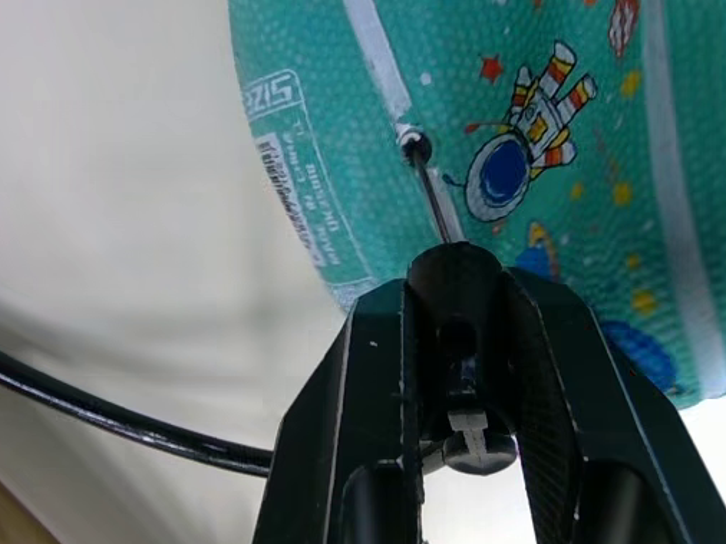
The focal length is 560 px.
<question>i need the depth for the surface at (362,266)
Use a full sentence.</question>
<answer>Looking through the camera, the surface at (362,266) is about 11.9 cm away.</answer>
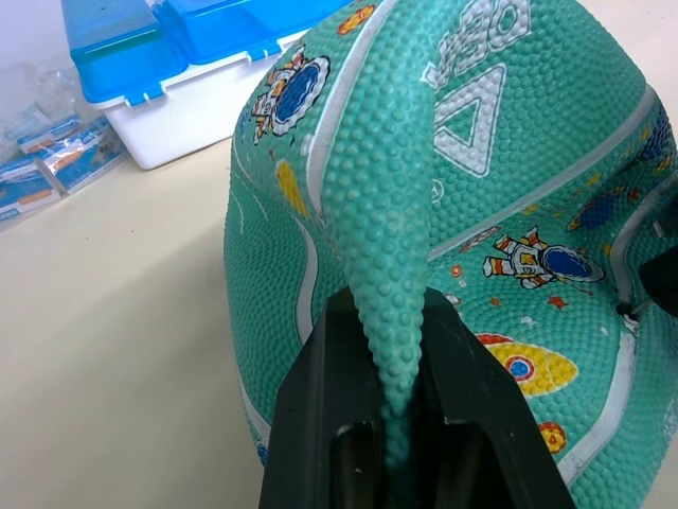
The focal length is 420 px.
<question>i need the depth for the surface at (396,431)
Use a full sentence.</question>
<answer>Looking through the camera, the surface at (396,431) is about 6.1 cm away.</answer>
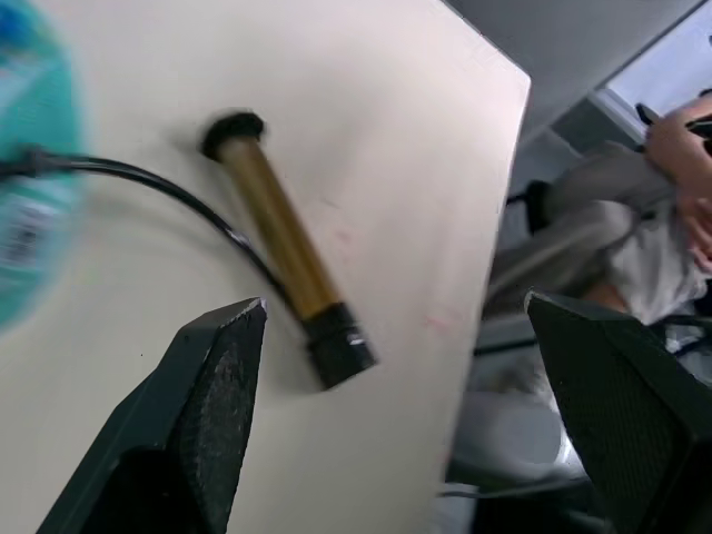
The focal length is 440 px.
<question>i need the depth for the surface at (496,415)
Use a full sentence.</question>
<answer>Looking through the camera, the surface at (496,415) is about 44.6 cm away.</answer>
